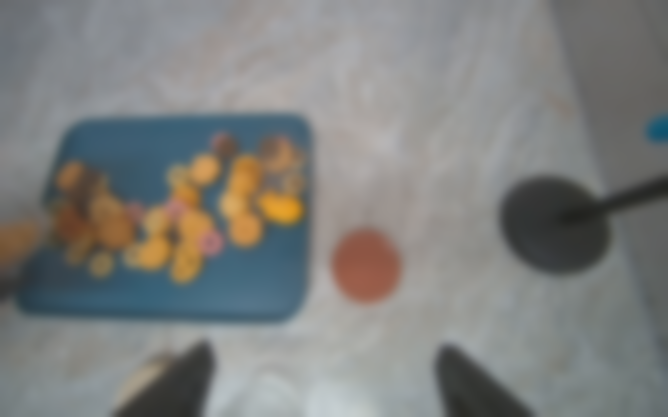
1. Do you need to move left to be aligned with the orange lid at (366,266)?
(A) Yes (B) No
(B)
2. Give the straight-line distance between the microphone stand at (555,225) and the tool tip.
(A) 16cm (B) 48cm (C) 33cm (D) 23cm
(C)
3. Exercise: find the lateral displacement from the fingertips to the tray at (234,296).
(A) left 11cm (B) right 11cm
(A)
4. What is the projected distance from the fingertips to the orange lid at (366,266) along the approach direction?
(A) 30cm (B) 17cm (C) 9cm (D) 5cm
(B)
